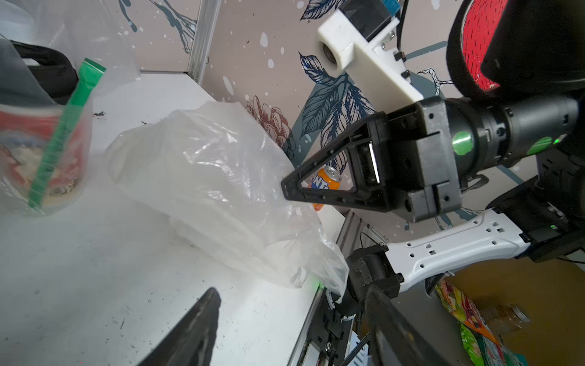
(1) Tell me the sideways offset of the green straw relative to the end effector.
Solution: Left: 18.2 centimetres
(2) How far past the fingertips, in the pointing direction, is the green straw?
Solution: 14.7 centimetres
